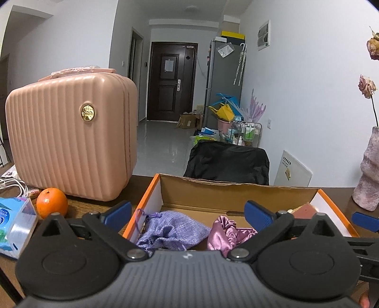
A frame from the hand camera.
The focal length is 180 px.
Of the pink ribbed suitcase at pixel (x=71, y=137) and the shiny pink satin scrunchie at pixel (x=225, y=233), the more distant from the viewpoint is the pink ribbed suitcase.
The Euclidean distance from the open cardboard box at pixel (x=237, y=193) to the lilac pouch at pixel (x=169, y=229) measures 0.164 m.
The range offset of pixel (x=210, y=70) beyond the lilac pouch at pixel (x=169, y=229) is 2.311 m.
Between pixel (x=245, y=26) and the open cardboard box at pixel (x=237, y=193), the object deeper in the scene is pixel (x=245, y=26).
